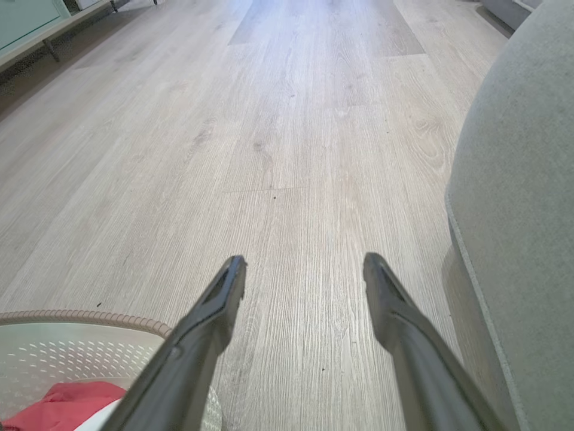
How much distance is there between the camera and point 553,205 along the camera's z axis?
0.588 ft

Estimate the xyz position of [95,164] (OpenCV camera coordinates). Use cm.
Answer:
(-50.6, -13.4, 80.6)

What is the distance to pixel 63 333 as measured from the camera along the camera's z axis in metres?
0.31

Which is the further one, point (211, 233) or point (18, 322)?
point (211, 233)

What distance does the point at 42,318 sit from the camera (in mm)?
305

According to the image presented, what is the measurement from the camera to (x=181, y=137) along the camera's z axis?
32.53 inches

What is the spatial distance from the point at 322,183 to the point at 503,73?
15.15 inches

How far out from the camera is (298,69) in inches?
39.99

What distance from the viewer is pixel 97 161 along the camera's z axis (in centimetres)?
81.3

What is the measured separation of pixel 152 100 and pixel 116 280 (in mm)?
727

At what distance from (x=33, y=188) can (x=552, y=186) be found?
1021 millimetres

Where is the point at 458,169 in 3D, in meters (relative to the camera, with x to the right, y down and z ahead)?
(0.194, -0.052, 0.326)

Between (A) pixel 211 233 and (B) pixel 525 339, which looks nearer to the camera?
(B) pixel 525 339

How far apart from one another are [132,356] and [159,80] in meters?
1.10

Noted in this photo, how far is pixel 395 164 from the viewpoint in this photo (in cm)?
61.0

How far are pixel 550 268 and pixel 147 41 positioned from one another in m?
1.87

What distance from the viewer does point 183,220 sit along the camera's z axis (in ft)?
1.98

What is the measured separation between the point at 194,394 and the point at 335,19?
1592 mm

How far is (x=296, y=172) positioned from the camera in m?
0.64

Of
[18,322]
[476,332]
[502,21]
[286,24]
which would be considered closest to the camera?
[18,322]

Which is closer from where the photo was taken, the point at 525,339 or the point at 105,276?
the point at 525,339

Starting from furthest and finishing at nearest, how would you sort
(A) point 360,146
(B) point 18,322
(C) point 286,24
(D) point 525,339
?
(C) point 286,24
(A) point 360,146
(B) point 18,322
(D) point 525,339

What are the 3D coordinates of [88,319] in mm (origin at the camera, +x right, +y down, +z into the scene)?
(-195, 102, 298)
